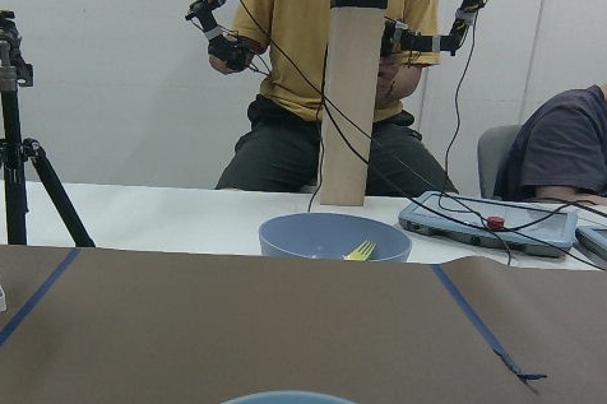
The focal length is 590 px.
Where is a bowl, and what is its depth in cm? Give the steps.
Location: (304, 235)
Endpoints: (259, 233), (409, 239)
Apparent span = √((409 - 259)² + (239 - 233)²) = 150 px
True span ≈ 19.6 cm
Depth = focal length · true span / apparent span = 590 · 19.6 / 150 = 77.1 cm
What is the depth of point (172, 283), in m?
0.58
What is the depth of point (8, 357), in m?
0.45
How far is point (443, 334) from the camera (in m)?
0.51
